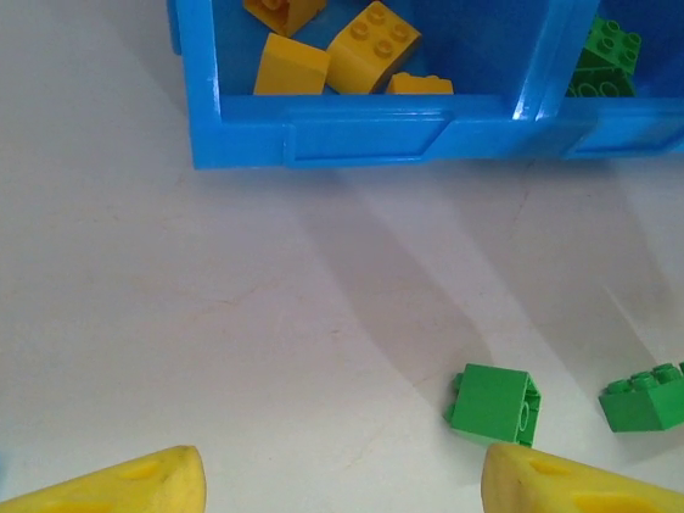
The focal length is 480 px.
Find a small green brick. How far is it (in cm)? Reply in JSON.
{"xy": [495, 405], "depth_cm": 20.8}
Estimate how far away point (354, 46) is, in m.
0.248
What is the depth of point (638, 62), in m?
0.310
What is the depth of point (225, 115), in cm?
18.8
